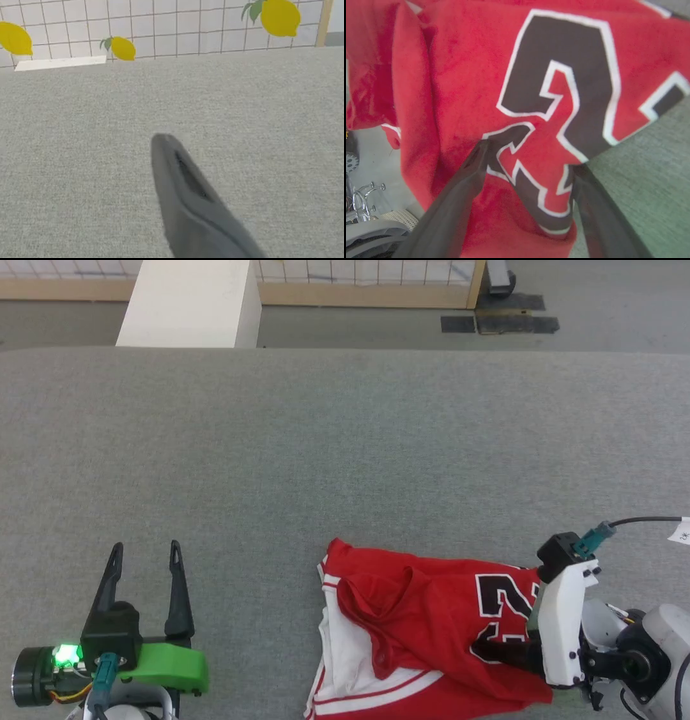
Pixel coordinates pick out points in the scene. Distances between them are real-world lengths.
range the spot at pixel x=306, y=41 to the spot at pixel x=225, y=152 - 30 inches
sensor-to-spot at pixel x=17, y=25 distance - 35 inches
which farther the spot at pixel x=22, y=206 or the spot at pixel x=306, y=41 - The spot at pixel x=306, y=41
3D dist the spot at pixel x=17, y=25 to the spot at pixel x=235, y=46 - 20 inches
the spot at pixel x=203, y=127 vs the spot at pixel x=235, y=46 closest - The spot at pixel x=203, y=127
